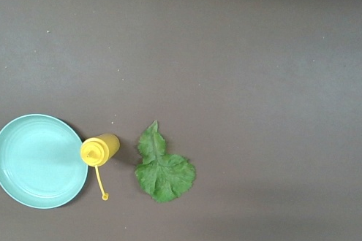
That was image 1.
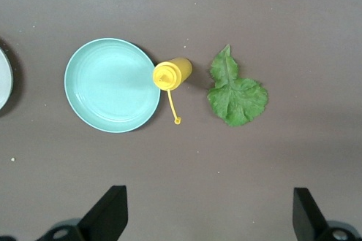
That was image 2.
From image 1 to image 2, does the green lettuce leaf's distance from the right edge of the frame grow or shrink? shrink
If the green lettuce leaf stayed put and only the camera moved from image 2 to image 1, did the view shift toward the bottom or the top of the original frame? the top
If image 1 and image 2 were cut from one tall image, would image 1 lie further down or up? up
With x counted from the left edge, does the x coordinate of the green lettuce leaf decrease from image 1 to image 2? no
